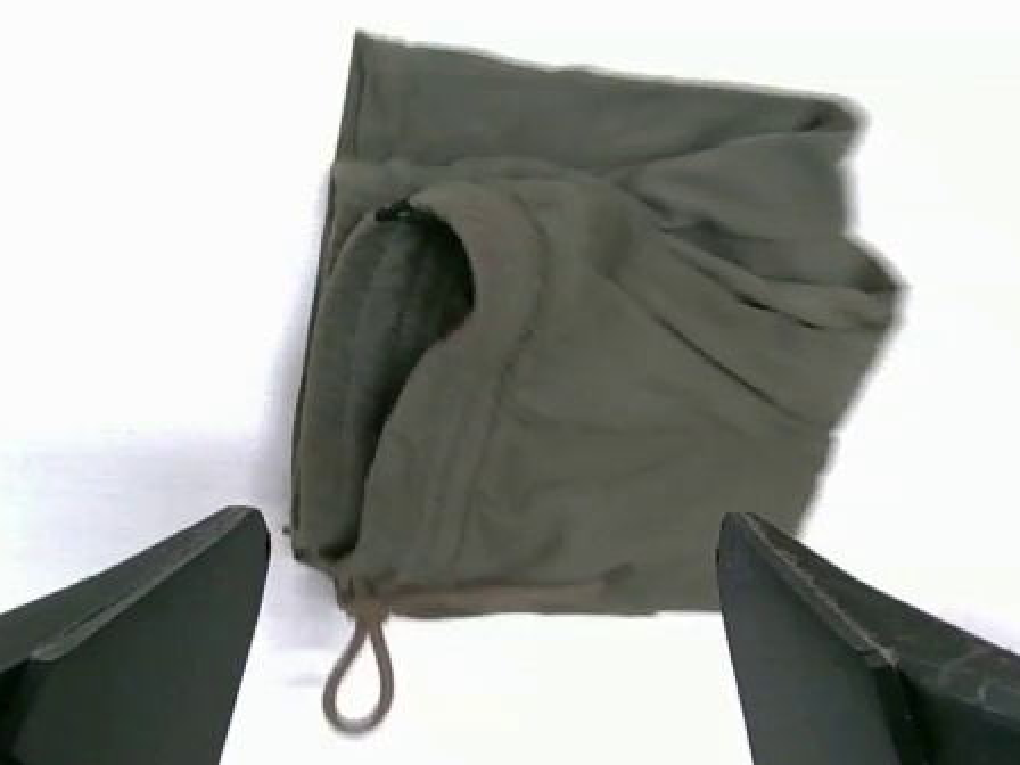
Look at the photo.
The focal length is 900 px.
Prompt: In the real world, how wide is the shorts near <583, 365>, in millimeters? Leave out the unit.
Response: 257

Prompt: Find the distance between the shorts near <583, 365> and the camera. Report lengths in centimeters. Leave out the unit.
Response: 39.4

